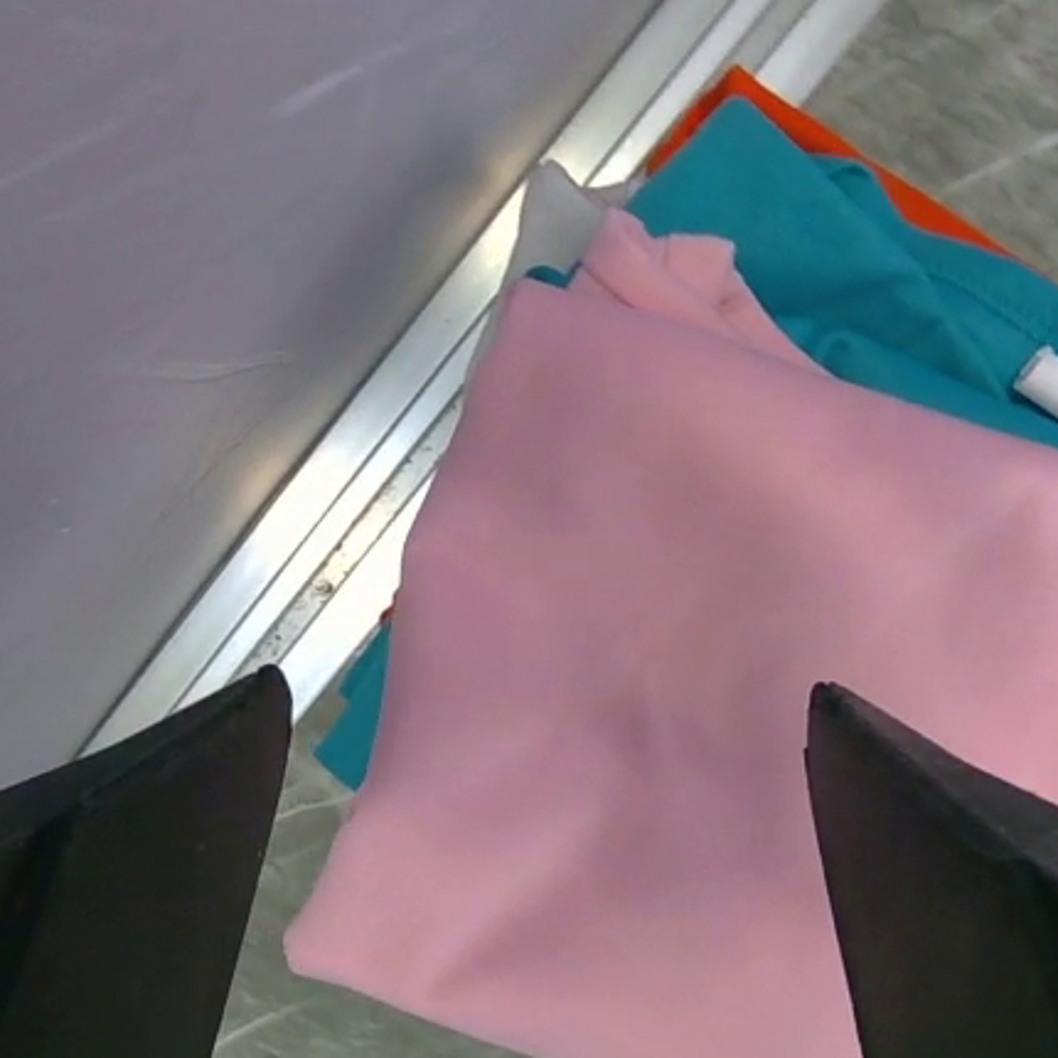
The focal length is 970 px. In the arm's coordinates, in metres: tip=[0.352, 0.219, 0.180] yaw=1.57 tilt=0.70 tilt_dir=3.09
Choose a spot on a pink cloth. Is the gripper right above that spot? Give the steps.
Pink cloth: at (677, 530)
Where the gripper would land: (547, 628)
Offset right in the picture ≈ 0.026 m
Offset up in the picture ≈ 0.020 m
Picture right, in the arm's axes = (cos(yaw), sin(yaw)) = (cos(1.57), sin(1.57)) = (0.001, 1.000)
Picture up, in the arm's axes = (-sin(yaw), cos(yaw)) = (-1.000, 0.001)
Move = offset right * picture right + offset up * picture up = 0.026 * (0.001, 1.000) + 0.020 * (-1.000, 0.001) = (-0.020, 0.026) m
Target = tip + move = (0.352, 0.219) + (-0.020, 0.026) = (0.332, 0.245) m
Length of the move = sqrt((-0.020)^2 + 0.026^2) = 0.033 m
Lined up (within 0.02 m)? 0.033 >= 0.02, so no
